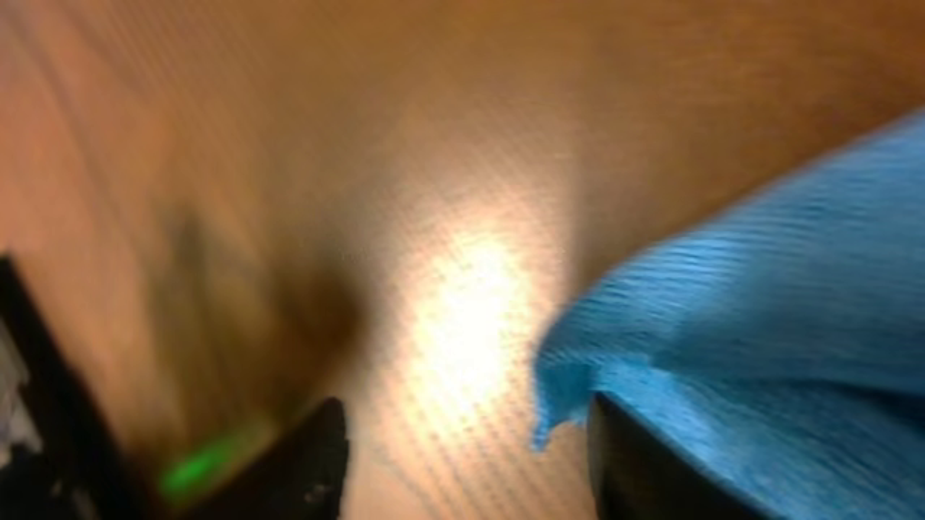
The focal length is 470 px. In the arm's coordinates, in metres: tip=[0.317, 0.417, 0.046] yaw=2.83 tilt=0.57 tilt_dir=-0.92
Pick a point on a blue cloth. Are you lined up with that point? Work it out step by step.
Blue cloth: at (746, 334)
Spot straight below the gripper: (545, 350)
Offset right in the picture ≈ 0.052 m
Offset up in the picture ≈ 0.019 m
Picture right, in the arm's axes = (cos(yaw), sin(yaw)) = (cos(2.83), sin(2.83)) = (-0.952, 0.307)
Picture up, in the arm's axes = (-sin(yaw), cos(yaw)) = (-0.307, -0.952)
Move = offset right × picture right + offset up × picture up = 0.052 × (-0.952, 0.307) + 0.019 × (-0.307, -0.952) = (-0.055, -0.002) m
Target = tip + move = (0.317, 0.417) + (-0.055, -0.002) = (0.262, 0.415) m
Length of the move = √((-0.055)² + (-0.002)²) = 0.055 m
Lined up (within 0.02 m)? 0.055 ≥ 0.02, so no
